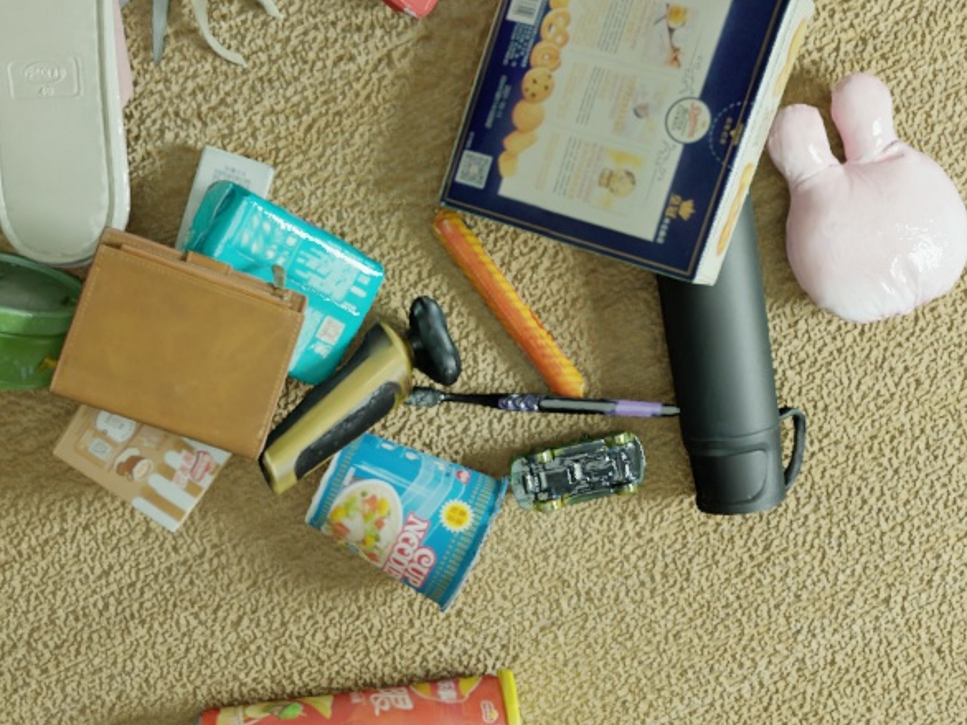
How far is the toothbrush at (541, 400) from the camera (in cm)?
99.7
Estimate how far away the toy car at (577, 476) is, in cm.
101.2
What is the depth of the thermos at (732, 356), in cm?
99.2
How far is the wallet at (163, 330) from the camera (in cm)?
89.6
